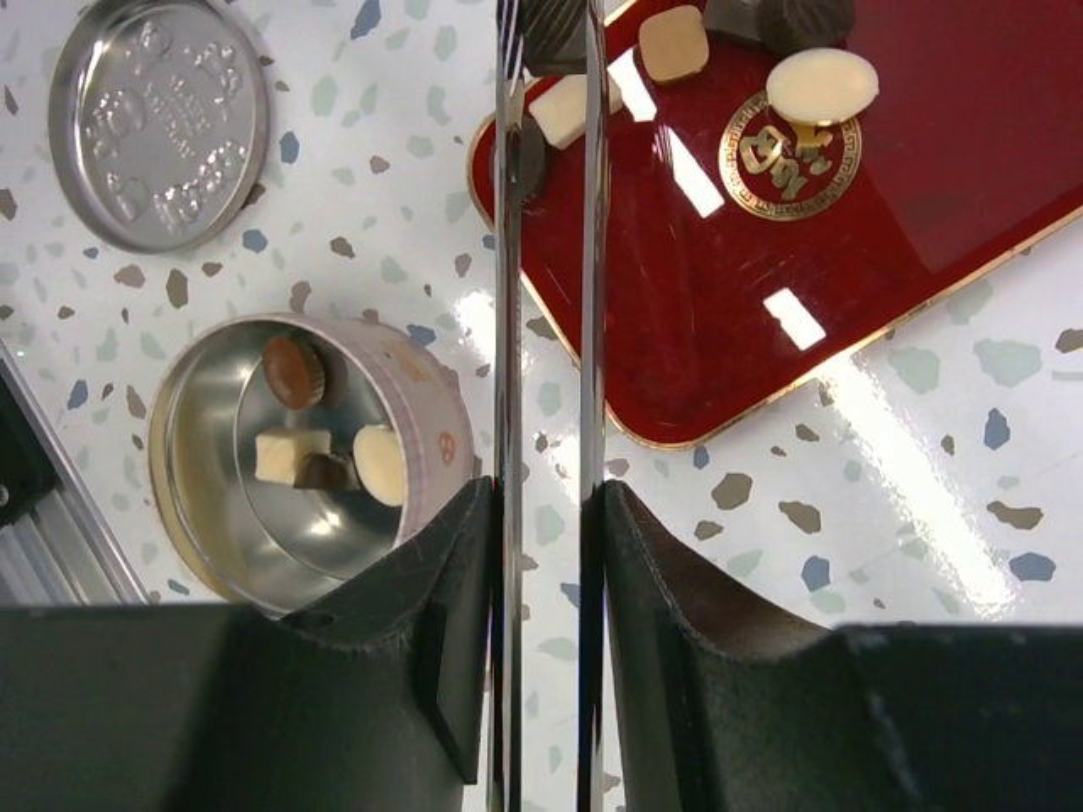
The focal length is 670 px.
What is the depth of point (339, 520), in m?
0.347
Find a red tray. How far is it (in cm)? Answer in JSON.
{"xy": [738, 295], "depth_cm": 28.2}
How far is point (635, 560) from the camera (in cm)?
9.7
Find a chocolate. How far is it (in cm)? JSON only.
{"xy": [791, 26], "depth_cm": 25.0}
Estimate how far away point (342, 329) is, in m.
0.283
